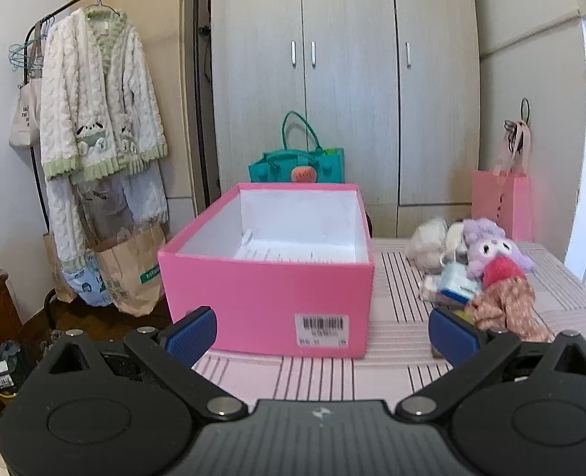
Input: Which lies at the greater depth: the cream fluffy toy at (428, 242) or the pink box at (266, 296)?
Output: the cream fluffy toy
Input: Guess how far point (105, 330) is from the lens. In millimeters, please.
Output: approx. 1397 millimeters
Input: is the camera less than 670 millimeters away from the floral cloth at (510, 302)
Output: yes
Input: Is the striped table at (581, 309) nearer than 100 millimeters to the camera or not?
Output: no
Input: what's the real distance the purple plush toy at (495, 245) to the cream fluffy toy at (428, 242)
In millimeters, please.
Output: approx. 105 millimeters
Input: Looking at this photo, what's the depth of the purple plush toy at (495, 245)? In millimeters, please.
Output: approx. 384 millimeters
Input: Under 300 millimeters from the camera, point (554, 270)?
Output: no
